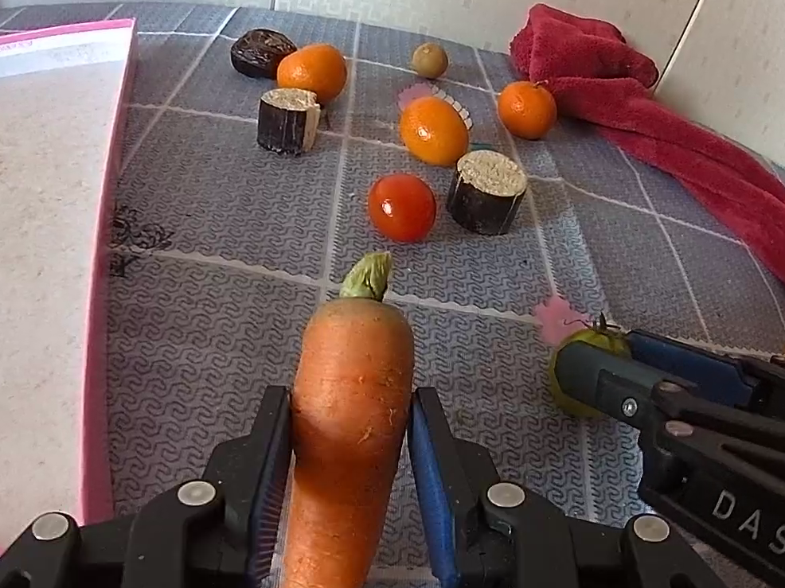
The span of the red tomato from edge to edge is 3 centimeters.
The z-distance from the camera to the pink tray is 16 centimeters.
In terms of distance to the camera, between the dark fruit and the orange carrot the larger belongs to the dark fruit.
